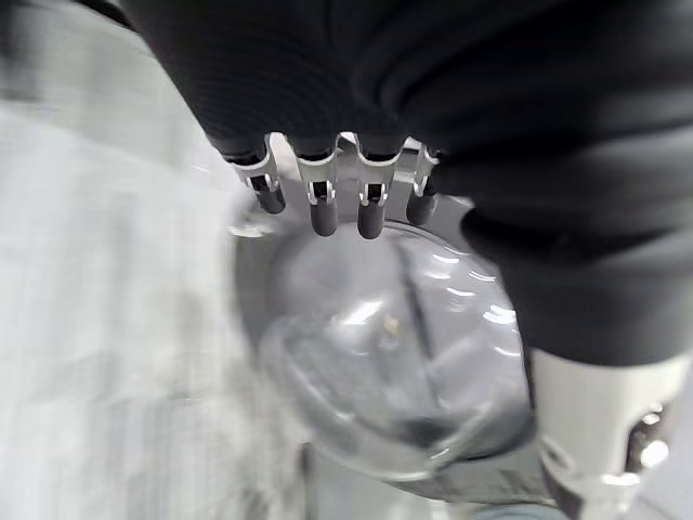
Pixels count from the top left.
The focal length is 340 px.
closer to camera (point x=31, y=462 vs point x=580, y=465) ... point x=580, y=465
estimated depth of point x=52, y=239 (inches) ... 20
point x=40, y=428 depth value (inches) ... 17
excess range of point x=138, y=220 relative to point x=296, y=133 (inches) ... 20
